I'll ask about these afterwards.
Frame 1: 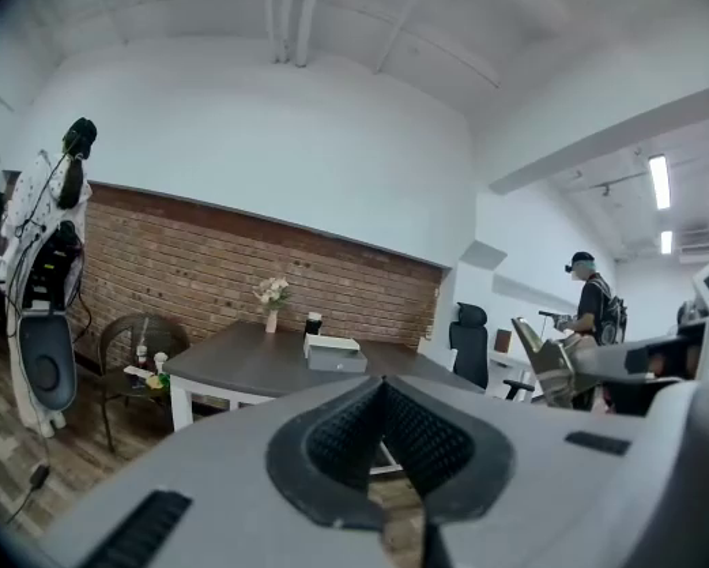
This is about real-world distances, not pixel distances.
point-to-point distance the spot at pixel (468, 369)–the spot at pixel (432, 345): 0.3m
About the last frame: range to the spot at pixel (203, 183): 1.1m
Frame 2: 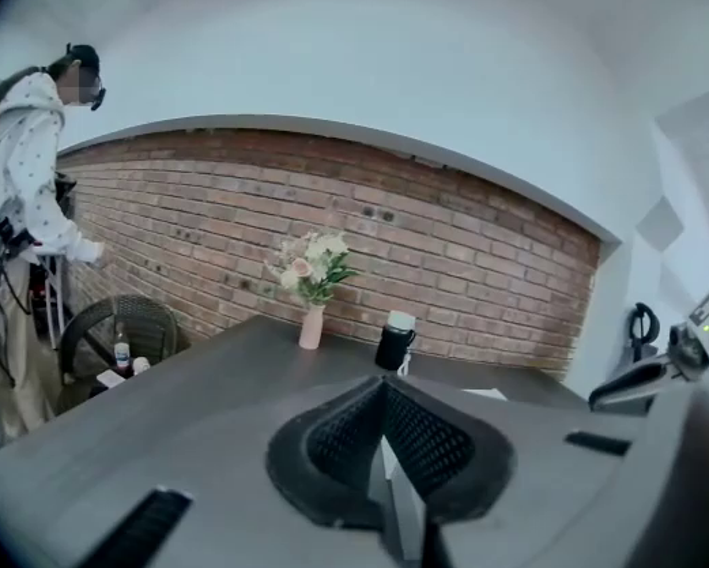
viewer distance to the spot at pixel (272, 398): 0.4m
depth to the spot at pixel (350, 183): 0.7m
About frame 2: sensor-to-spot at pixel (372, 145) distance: 0.6m
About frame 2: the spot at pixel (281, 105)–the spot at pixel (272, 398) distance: 0.8m
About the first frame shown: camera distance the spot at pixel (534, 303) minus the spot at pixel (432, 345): 0.6m
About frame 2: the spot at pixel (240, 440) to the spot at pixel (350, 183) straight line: 0.7m
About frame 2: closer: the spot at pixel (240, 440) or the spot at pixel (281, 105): the spot at pixel (240, 440)
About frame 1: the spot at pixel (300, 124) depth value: 1.2m
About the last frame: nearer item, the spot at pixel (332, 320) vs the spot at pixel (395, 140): the spot at pixel (395, 140)
